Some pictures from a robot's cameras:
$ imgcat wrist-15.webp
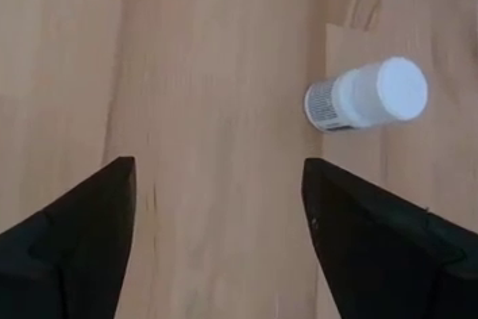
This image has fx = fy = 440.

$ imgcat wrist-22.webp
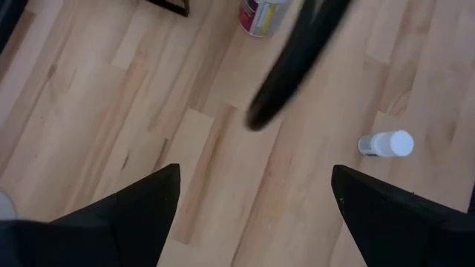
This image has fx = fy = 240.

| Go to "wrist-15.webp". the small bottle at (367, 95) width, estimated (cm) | 3.2 |
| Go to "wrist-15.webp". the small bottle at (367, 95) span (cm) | 7.3 |
